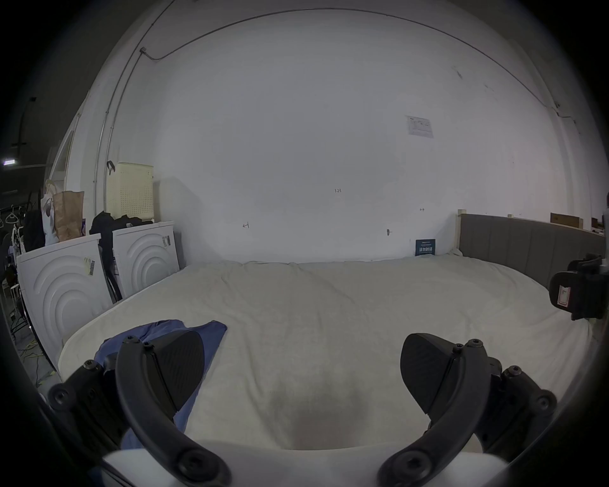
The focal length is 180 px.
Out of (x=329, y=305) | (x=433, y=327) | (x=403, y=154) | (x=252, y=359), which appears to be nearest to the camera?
(x=252, y=359)

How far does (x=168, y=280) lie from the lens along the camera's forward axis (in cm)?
80.5

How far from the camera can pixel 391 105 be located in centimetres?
95.7

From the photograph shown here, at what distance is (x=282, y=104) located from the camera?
1.031 meters

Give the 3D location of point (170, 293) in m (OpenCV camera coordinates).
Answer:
(-0.616, 0.223, 0.660)

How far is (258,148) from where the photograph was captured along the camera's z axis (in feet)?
3.645

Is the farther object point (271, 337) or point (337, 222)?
point (337, 222)

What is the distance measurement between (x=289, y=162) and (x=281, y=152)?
92 mm

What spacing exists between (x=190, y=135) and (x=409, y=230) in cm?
185.8

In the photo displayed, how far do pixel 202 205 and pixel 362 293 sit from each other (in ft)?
4.091

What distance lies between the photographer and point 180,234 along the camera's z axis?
50.51 inches

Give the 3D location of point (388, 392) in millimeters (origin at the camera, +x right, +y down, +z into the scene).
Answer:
(154, 276, 237)

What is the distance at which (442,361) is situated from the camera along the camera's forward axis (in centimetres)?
4.9

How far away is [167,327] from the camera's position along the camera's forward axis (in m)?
0.423

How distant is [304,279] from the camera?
33.38 inches

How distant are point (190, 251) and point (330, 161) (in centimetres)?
127.8

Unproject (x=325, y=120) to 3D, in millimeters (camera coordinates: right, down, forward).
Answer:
(139, -845, 1035)

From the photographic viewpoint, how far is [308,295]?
679 mm

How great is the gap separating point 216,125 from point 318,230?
114.2 cm

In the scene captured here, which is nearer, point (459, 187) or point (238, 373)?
point (238, 373)

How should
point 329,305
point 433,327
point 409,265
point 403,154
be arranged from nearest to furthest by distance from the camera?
point 433,327, point 329,305, point 409,265, point 403,154

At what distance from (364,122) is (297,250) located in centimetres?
100.8

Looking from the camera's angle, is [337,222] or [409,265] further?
[337,222]
